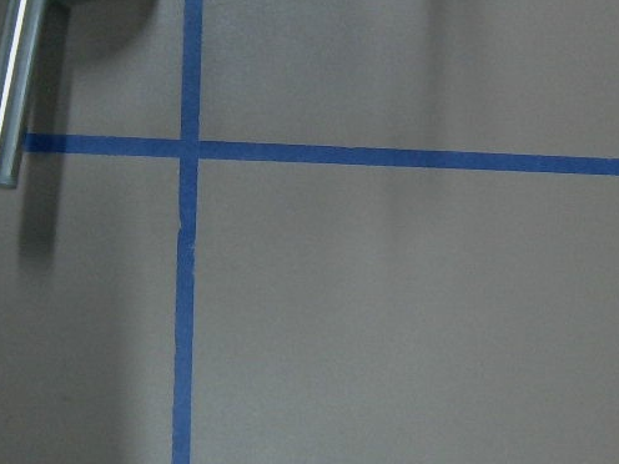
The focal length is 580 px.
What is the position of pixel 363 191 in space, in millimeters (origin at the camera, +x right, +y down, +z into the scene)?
(31, -23, 330)

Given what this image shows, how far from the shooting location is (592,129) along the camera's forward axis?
1.134 feet

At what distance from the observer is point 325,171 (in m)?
0.33

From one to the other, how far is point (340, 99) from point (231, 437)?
0.656 feet

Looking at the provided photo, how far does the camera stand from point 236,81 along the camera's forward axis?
1.057 ft

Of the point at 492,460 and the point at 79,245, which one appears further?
the point at 492,460

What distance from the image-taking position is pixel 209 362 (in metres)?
0.32

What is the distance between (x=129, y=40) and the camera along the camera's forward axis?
12.42 inches

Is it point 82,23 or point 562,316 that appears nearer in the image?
point 82,23

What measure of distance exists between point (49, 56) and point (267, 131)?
4.81 inches

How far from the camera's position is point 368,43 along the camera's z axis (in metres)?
0.33

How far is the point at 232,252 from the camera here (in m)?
0.32

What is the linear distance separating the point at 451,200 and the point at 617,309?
123 millimetres

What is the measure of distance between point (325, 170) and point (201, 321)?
10.9 cm

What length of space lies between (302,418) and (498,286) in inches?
5.41

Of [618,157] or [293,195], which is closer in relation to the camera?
[293,195]

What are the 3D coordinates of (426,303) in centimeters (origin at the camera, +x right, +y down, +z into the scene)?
(6.8, 4.2, 33.3)

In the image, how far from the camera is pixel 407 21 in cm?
33.4

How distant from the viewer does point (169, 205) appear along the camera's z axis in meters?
0.32

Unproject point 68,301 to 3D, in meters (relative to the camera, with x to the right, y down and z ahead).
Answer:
(-0.131, 0.038, 0.311)

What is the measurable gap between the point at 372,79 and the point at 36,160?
0.19 m
